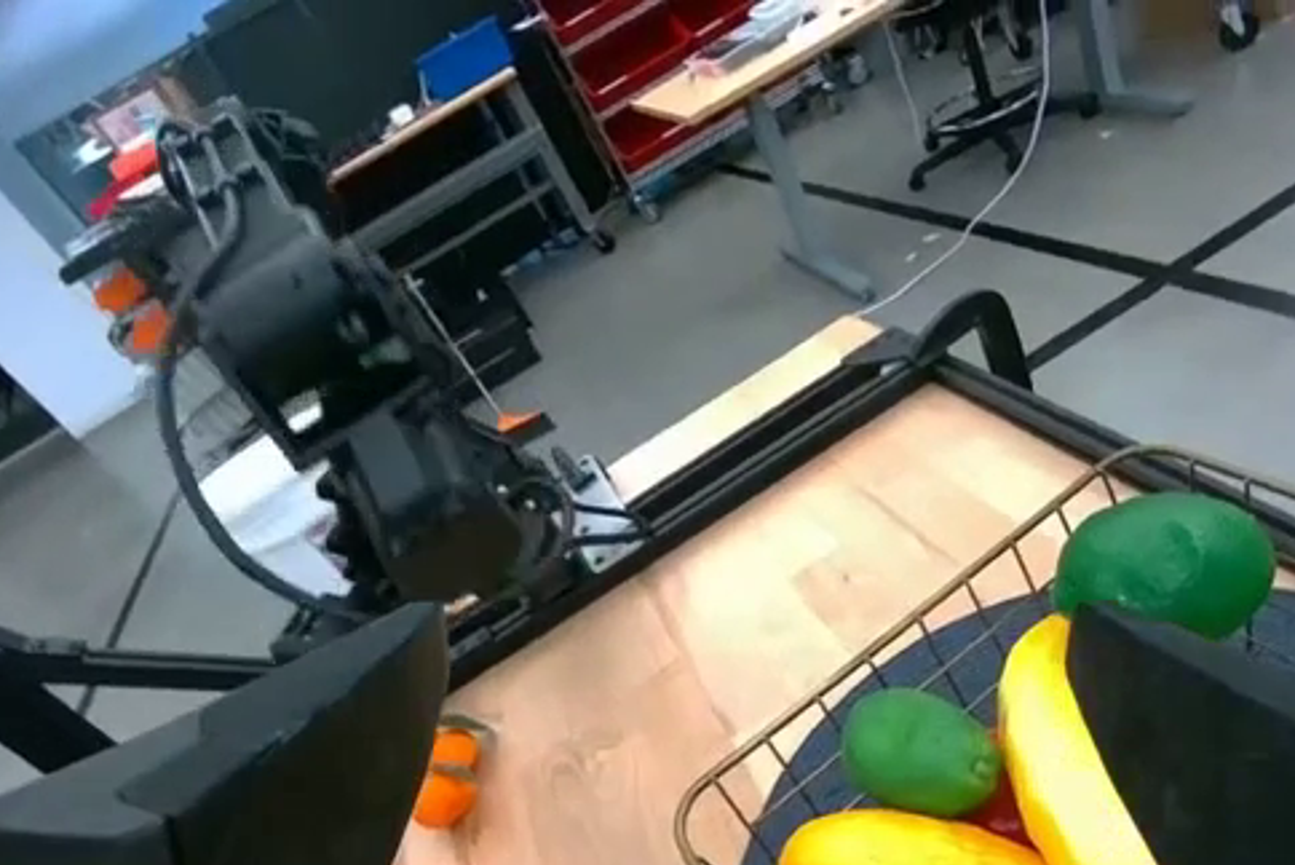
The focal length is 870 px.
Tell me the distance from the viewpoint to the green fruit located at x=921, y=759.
327 millimeters
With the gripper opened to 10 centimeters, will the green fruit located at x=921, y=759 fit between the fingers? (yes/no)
yes
